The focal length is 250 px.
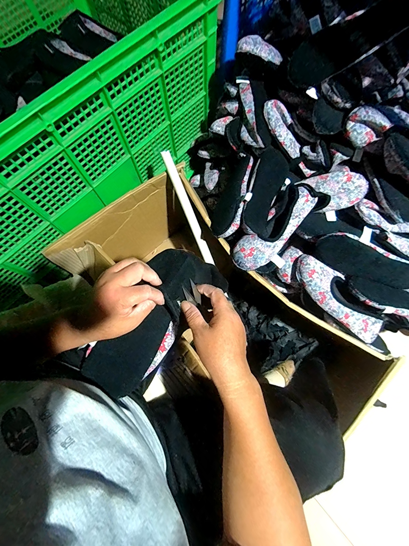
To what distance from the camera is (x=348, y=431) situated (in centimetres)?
50.3

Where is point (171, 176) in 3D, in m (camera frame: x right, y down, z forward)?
(-0.090, -0.264, 0.684)

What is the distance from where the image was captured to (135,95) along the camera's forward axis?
1.969 ft

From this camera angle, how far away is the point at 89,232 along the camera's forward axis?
2.188 ft

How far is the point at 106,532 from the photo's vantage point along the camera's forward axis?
0.21m

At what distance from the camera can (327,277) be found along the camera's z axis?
606 millimetres

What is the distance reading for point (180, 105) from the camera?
0.74 meters

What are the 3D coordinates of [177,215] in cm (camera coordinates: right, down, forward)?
(-9.7, -20.3, 88.8)

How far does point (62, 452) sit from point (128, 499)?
82 millimetres

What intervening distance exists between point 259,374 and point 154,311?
20.03 inches

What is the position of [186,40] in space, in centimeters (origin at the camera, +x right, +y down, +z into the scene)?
(-4.3, -56.4, 60.7)

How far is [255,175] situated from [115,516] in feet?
2.10

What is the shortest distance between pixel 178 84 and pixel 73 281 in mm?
592

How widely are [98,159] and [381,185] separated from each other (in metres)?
0.71

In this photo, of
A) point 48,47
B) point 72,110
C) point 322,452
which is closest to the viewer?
point 322,452

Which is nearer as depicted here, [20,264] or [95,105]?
[95,105]

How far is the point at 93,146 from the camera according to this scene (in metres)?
0.60

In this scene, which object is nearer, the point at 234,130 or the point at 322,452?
the point at 322,452

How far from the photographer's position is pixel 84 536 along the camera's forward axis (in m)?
0.20

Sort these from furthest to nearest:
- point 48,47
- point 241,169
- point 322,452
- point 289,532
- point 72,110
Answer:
point 48,47
point 241,169
point 72,110
point 322,452
point 289,532

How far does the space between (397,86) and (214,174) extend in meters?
0.55

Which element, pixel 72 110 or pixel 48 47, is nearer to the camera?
pixel 72 110

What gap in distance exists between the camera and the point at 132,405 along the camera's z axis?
40.6 cm
